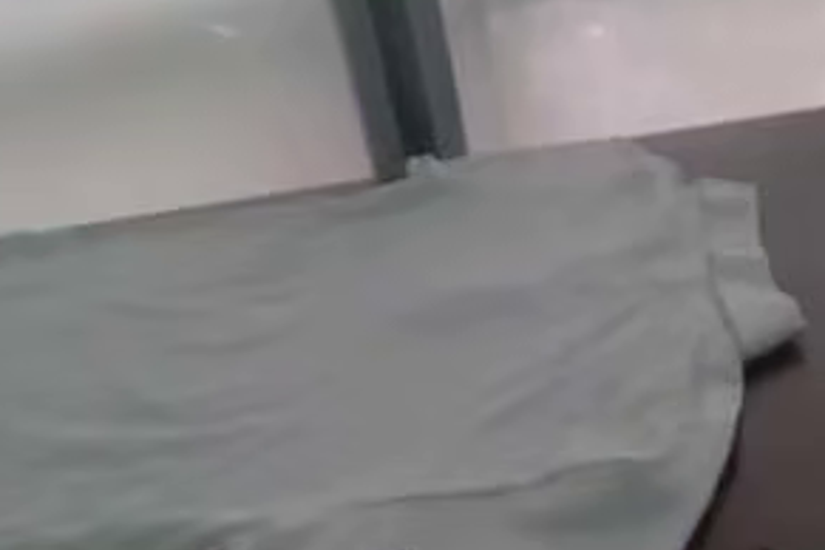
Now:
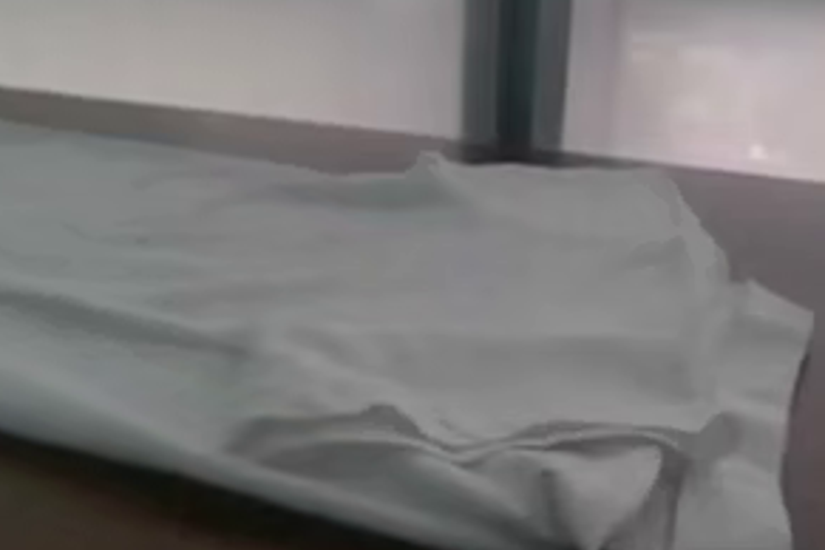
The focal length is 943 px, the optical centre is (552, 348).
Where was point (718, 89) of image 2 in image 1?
[595, 59]
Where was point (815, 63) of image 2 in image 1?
[674, 13]
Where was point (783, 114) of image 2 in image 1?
[659, 66]
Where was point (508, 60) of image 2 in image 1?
[395, 84]
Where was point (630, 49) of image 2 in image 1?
[505, 44]
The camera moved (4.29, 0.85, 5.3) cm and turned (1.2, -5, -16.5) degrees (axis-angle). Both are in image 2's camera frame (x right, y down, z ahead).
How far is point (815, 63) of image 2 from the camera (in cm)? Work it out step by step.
Same point in image 1: (674, 13)
Lens distortion: small
Without the rotation = (674, 13) rotated by (-1.2, 5, 16.5) degrees = (846, 89)
Disparity in x = 846 - 815 = 31 px
Pixels from centre = 846 - 552 = 294 px
Depth = (focal length × move right - pixels from centre × move ahead) / disparity = (943 × 4.29 - 294 × 5.3) / 31 = (4045.47 - 1558.2) / 31 = 2487.27 / 31 = 80.2 cm
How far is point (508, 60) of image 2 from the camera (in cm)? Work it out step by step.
Same point in image 1: (395, 84)
Lens distortion: small
Without the rotation = (395, 84) rotated by (-1.2, 5, 16.5) degrees = (555, 85)
Disparity in x = 555 - 508 = 47 px
Pixels from centre = 555 - 552 = 3 px
Depth = (focal length × move right - pixels from centre × move ahead) / disparity = (943 × 4.29 - 3 × 5.3) / 47 = (4045.47 - 15.9) / 47 = 4029.57 / 47 = 85.7 cm
